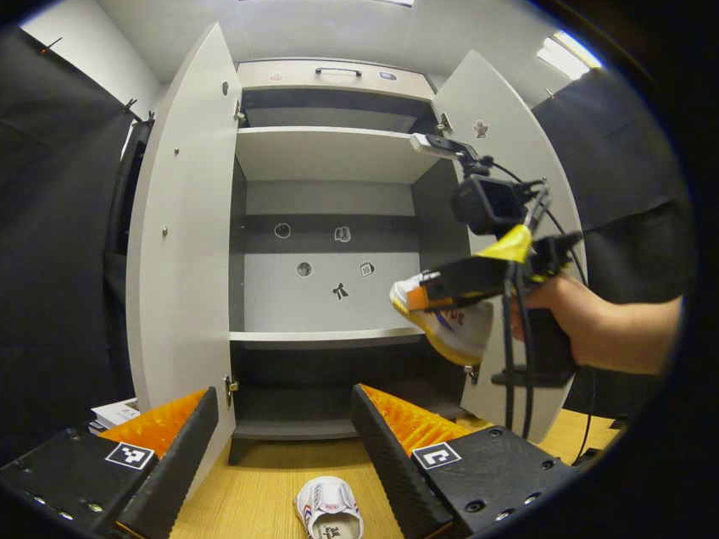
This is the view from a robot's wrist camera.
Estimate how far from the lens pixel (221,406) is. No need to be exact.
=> It's 31cm away.
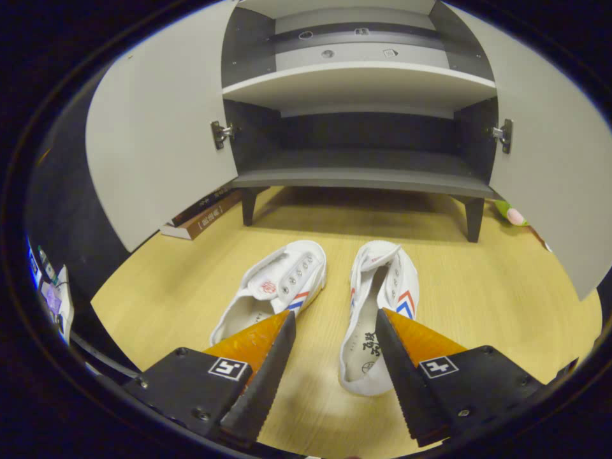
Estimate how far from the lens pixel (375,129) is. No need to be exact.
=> It's 45cm away.
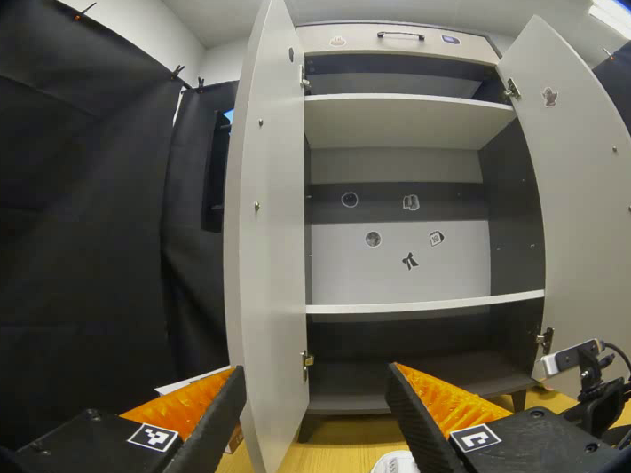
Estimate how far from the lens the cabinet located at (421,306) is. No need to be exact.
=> It's 40cm away.
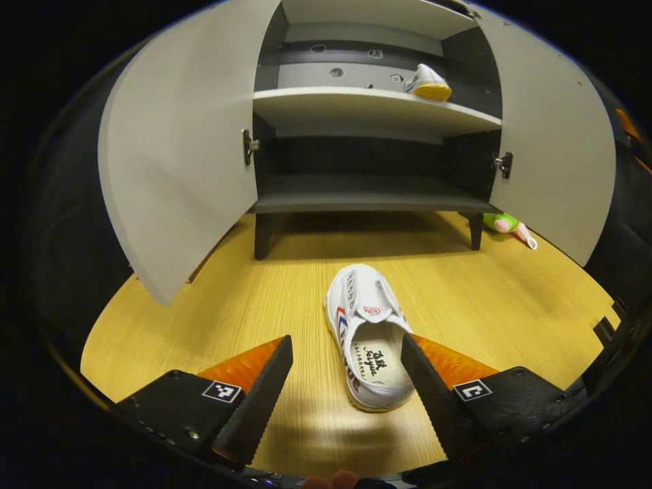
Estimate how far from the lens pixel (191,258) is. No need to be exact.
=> It's 17cm away.
